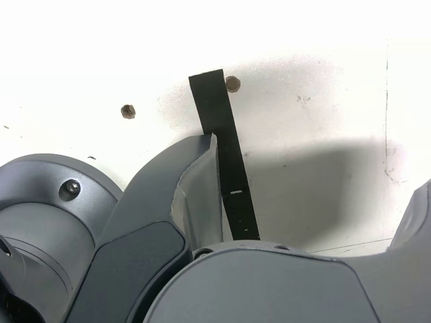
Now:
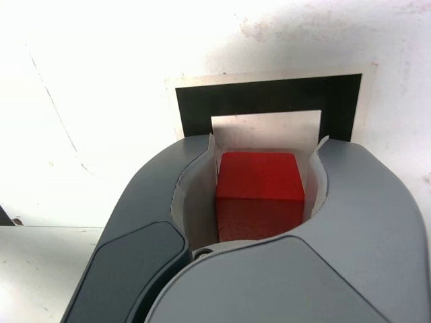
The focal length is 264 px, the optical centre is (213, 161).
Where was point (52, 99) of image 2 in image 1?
[388, 101]
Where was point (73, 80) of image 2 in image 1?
[424, 75]
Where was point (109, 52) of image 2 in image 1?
out of view
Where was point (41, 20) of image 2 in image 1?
[422, 16]
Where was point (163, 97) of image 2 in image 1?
out of view
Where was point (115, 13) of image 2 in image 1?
out of view
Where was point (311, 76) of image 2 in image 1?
out of view
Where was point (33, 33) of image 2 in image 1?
[404, 32]
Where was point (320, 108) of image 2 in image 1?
out of view
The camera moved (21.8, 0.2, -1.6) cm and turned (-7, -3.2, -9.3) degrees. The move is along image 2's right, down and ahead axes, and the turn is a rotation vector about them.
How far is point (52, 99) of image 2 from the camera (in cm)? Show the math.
Match in image 1: (388, 101)
Lens distortion: small
With the camera's turn undone = (388, 101) rotated by (7, 3.2, 9.3) degrees = (427, 96)
Parallax in x = 427 - 52 = 375 px
Pixels from centre = 427 - 213 = 214 px
Depth = (focal length * move right - pixels from centre * move ahead) / parallax = (264 * 21.8 - 214 * (-1.6)) / 375 = (5755.2 - (-342.4)) / 375 = 6097.6 / 375 = 16.3 cm
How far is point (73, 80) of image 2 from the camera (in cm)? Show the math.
Match in image 1: (424, 75)
Lens distortion: small
With the camera's turn undone = (424, 75) rotated by (7, 3.2, 9.3) degrees = (474, 73)
Parallax in x = 474 - 73 = 401 px
Pixels from centre = 474 - 213 = 261 px
Depth = (focal length * move right - pixels from centre * move ahead) / parallax = (264 * 21.8 - 261 * (-1.6)) / 401 = (5755.2 - (-417.6)) / 401 = 6172.8 / 401 = 15.4 cm
